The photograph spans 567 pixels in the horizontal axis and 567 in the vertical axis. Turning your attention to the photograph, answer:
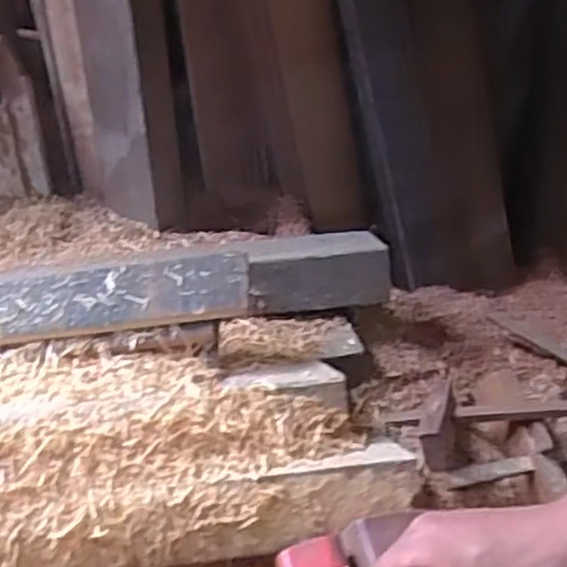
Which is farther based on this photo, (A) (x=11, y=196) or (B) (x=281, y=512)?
(A) (x=11, y=196)

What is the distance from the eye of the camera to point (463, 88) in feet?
4.464

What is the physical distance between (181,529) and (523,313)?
0.747 metres

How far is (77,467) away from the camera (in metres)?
0.716

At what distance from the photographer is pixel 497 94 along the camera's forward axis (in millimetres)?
1407

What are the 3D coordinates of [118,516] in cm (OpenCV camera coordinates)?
(-16.1, 22.5, 70.4)

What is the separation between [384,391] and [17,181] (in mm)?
669

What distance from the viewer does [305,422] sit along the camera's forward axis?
0.798 meters

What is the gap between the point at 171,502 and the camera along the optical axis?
0.717 m

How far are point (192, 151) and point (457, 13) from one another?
0.531 meters

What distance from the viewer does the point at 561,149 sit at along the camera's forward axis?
59.01 inches

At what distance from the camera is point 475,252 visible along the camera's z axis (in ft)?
4.941

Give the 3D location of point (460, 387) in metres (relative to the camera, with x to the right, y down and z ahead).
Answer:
(0.236, 0.138, 1.014)

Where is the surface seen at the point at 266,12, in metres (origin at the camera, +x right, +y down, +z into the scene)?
(-0.026, -0.407, 1.076)

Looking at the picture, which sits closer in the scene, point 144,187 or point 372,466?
point 372,466

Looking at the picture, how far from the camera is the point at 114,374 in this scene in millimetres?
805

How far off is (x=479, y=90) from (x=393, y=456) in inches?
33.11

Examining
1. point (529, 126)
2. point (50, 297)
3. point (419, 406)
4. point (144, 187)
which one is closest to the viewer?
point (50, 297)

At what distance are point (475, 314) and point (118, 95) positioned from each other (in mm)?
656

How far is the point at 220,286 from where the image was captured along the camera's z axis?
2.782 feet

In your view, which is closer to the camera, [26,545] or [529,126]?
[26,545]

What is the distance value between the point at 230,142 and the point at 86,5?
323 mm

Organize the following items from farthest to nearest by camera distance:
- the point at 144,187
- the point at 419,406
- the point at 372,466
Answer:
1. the point at 144,187
2. the point at 419,406
3. the point at 372,466
